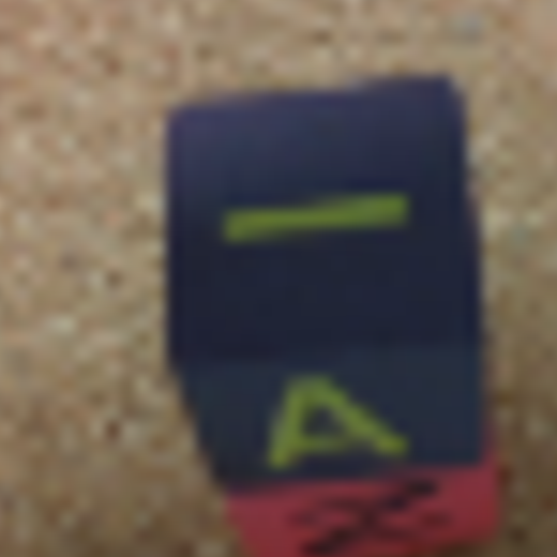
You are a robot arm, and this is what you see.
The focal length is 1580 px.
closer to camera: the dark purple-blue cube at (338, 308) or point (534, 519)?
The dark purple-blue cube at (338, 308).

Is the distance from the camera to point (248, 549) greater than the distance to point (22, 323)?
Nope.

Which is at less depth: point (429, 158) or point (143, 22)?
Point (429, 158).

